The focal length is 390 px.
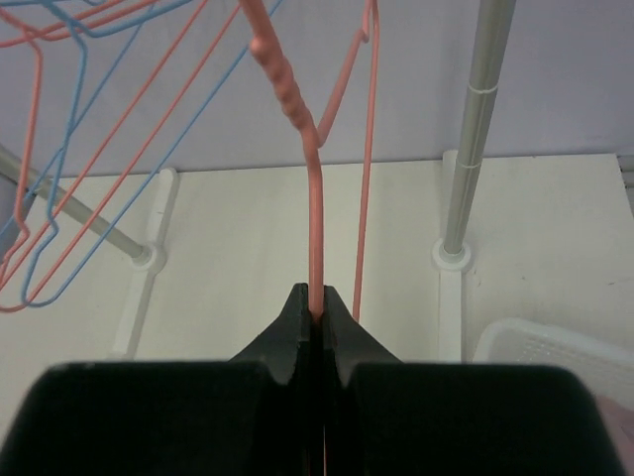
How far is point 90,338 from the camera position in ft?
2.137

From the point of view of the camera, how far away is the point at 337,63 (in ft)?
1.663

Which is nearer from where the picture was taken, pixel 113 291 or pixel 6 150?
pixel 113 291

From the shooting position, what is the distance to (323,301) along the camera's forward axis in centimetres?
12.2

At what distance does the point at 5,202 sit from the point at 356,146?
0.741m

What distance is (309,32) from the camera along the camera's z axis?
467mm

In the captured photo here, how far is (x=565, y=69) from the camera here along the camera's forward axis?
48.5 cm

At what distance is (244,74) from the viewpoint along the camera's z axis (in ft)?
1.756

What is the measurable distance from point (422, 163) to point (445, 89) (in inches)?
6.26

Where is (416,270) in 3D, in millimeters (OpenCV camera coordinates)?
(146, 42, 591)

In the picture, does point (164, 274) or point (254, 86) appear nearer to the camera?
point (254, 86)

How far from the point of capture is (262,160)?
718mm

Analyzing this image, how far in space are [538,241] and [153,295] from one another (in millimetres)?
626

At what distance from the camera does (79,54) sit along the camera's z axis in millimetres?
516

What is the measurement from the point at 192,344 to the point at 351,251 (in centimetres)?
29.2

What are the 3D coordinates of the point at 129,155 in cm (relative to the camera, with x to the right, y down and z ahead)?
(-36.7, -16.7, 73.7)
